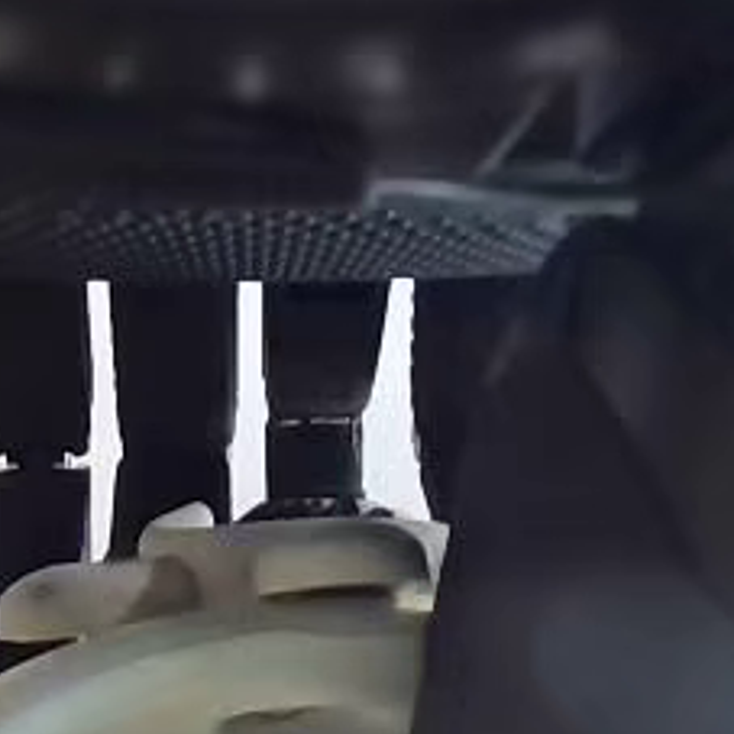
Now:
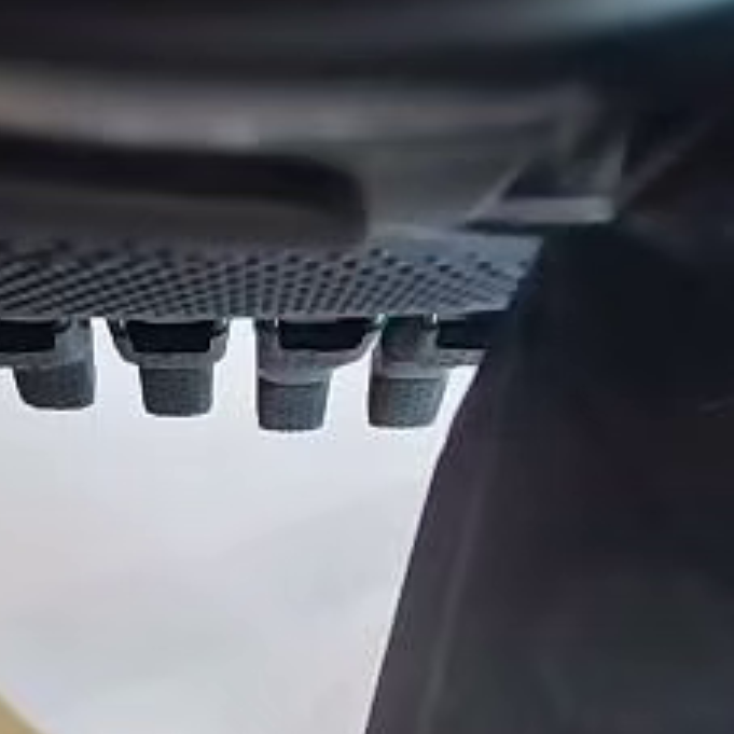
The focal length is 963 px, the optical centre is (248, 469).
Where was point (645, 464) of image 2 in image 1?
on the gripper
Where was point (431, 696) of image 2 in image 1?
on the gripper
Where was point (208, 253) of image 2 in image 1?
on the gripper
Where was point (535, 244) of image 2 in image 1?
on the gripper
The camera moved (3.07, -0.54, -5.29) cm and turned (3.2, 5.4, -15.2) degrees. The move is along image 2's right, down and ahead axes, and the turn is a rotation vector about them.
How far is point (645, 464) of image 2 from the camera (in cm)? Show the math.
In image 1: it moves with the camera, so can't triangulate
Depth by eye: about 5.3 cm
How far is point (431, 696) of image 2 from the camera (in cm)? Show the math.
In image 1: it moves with the camera, so can't triangulate
Depth by eye: about 6.3 cm
